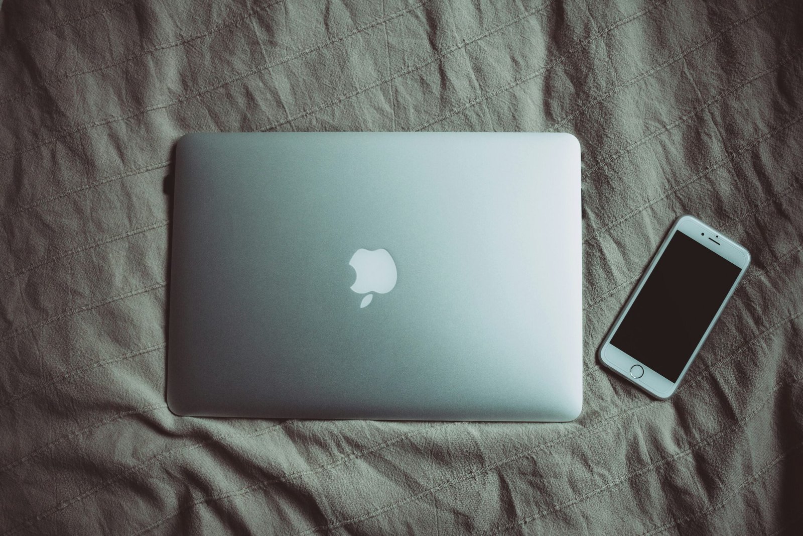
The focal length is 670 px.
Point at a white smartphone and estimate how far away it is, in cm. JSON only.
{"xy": [674, 307], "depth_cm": 55.0}
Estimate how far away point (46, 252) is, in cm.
57.2
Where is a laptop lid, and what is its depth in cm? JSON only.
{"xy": [376, 277], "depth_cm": 51.7}
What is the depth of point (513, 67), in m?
0.573
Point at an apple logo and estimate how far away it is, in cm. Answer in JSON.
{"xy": [373, 273], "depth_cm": 51.7}
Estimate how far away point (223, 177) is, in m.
0.538
